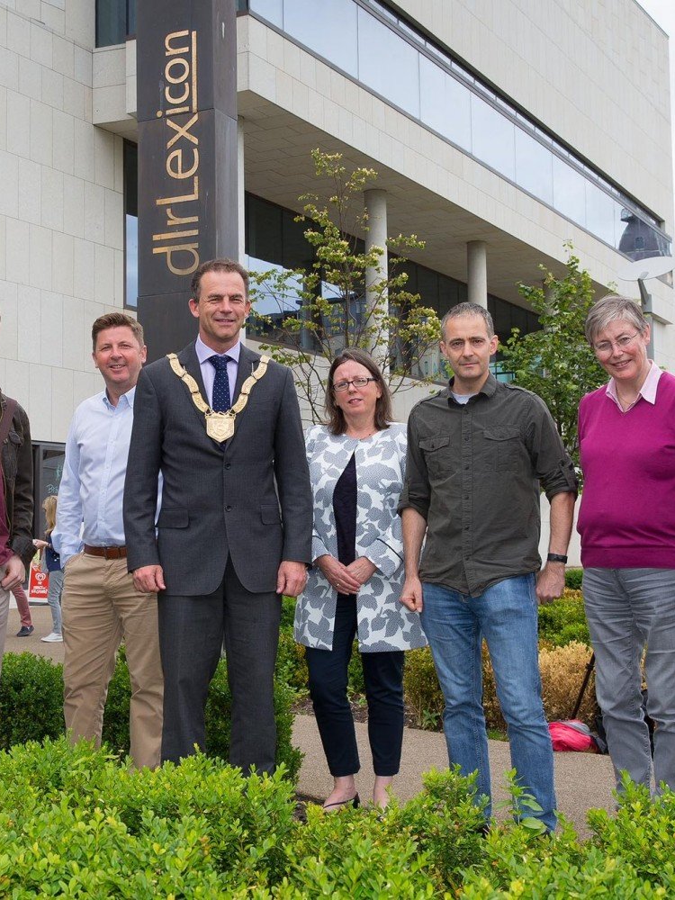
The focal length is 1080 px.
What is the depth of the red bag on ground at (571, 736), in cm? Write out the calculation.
Edge pixels: (551, 741), (599, 743)
Real span ≈ 28.2 cm
Span in the image = √((599 − 551)² + (743 − 741)²) = 48 px
Depth = focal length × real span ÷ span in the image = 1080 × 28.2 ÷ 48 = 634.5 cm
